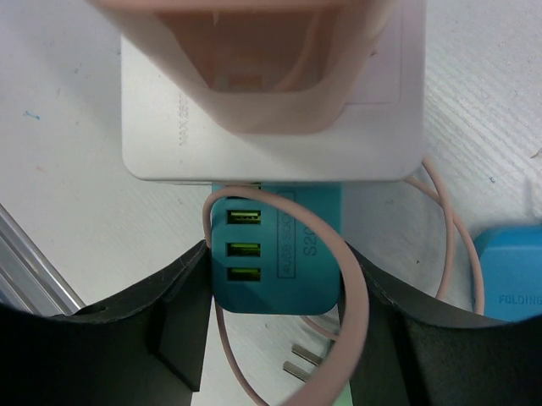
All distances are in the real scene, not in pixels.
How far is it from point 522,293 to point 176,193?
17.9 cm

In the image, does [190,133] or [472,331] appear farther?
[190,133]

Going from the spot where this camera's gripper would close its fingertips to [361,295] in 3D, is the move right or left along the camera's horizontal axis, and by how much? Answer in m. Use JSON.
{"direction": "right", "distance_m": 0.024}

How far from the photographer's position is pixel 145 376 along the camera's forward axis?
0.070 metres

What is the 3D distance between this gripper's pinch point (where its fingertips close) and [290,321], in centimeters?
6.3

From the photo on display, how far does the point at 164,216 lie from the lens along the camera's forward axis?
0.206 meters

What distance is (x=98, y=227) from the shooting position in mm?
227

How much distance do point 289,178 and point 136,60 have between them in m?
0.053

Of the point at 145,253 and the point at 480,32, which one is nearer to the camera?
the point at 480,32

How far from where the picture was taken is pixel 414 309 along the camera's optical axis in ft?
0.238

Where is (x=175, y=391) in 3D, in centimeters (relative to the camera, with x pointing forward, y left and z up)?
(9.0, 2.8, -5.0)

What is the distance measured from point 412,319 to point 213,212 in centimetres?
8.2

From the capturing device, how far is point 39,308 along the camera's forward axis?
26.2 centimetres

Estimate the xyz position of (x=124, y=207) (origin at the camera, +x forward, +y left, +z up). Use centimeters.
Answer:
(21.6, 10.0, 0.0)

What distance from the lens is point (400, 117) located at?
0.086 meters

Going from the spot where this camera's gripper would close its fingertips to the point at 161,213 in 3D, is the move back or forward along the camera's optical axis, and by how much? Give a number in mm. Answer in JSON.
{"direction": "forward", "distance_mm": 57}

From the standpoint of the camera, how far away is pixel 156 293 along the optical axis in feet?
0.285

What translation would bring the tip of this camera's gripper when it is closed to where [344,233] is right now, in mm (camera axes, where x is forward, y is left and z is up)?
(20, -35, 5)

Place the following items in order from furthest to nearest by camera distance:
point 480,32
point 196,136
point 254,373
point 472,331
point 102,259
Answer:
point 102,259 > point 254,373 > point 480,32 > point 196,136 > point 472,331

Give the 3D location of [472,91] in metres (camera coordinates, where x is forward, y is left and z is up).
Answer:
(0.139, -0.082, 0.049)

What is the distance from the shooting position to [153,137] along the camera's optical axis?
9.2 cm

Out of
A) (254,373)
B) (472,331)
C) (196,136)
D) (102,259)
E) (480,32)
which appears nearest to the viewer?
(472,331)

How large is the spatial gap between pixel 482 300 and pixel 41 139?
282mm

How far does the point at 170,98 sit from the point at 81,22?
0.163 meters

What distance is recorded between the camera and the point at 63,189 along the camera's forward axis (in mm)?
232

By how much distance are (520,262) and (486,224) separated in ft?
0.070

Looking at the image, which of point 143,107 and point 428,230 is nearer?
point 143,107
